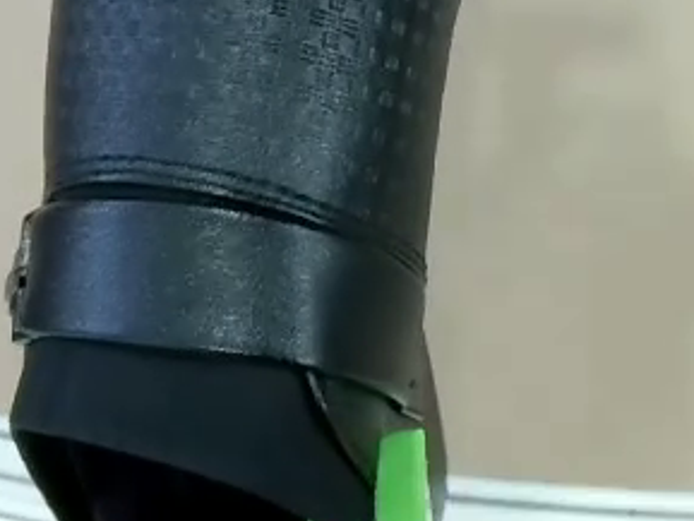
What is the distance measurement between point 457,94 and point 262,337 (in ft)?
0.708

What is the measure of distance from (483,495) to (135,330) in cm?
41.4

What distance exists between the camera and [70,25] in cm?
12.9

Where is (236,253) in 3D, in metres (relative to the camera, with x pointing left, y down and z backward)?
(0.015, -0.001, -0.120)

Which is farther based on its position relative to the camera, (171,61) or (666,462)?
(666,462)

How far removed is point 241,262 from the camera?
120 mm

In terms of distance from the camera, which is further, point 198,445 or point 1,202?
point 1,202

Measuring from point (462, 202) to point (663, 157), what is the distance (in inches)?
3.08

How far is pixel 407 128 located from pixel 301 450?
5.2 centimetres

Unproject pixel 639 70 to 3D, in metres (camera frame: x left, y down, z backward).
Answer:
(-0.108, -0.070, -0.305)

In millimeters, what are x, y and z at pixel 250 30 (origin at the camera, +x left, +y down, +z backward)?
(14, -33, -122)

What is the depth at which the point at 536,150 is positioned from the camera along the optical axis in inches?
12.46

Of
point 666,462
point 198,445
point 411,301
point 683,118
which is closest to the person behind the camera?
point 198,445

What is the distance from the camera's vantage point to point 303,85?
0.125 metres

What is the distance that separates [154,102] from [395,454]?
65 mm

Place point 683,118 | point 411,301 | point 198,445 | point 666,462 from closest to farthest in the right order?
point 198,445 < point 411,301 < point 683,118 < point 666,462

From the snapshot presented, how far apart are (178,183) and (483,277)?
22.3 cm

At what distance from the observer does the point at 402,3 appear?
0.132 metres

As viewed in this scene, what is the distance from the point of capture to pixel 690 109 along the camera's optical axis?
305 millimetres

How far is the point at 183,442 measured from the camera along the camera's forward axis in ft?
0.384

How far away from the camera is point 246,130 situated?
0.401 feet

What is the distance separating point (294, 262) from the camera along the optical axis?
123 millimetres

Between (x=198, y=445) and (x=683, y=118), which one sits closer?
(x=198, y=445)
